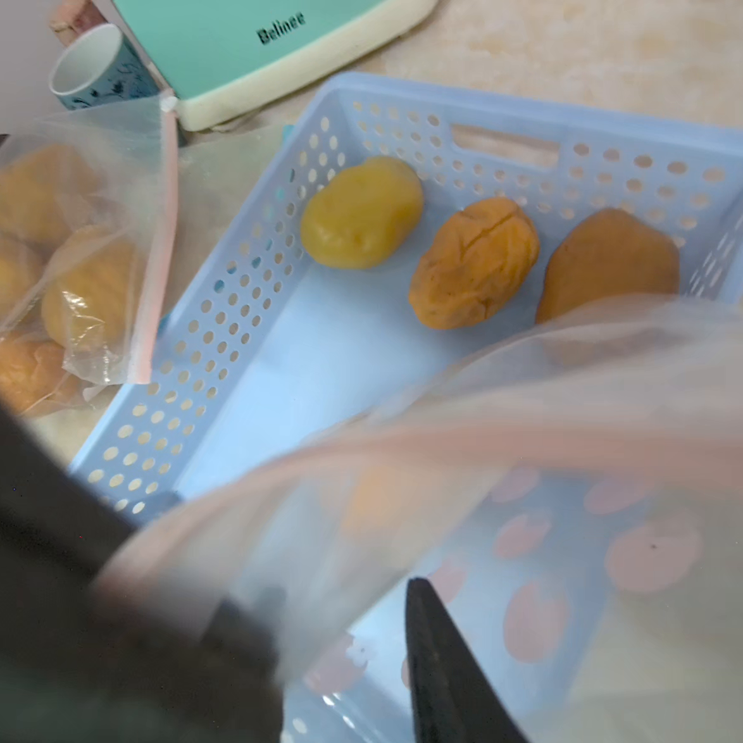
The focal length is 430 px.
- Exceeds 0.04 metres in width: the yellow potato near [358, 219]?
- Yes
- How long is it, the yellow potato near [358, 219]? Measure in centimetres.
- 8.8 centimetres
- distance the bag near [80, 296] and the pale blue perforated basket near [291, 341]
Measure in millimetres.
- 140 millimetres
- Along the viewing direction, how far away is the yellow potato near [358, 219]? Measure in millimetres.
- 285 millimetres
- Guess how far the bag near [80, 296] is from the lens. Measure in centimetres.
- 26.8 centimetres
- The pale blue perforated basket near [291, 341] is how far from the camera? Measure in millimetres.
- 325 millimetres
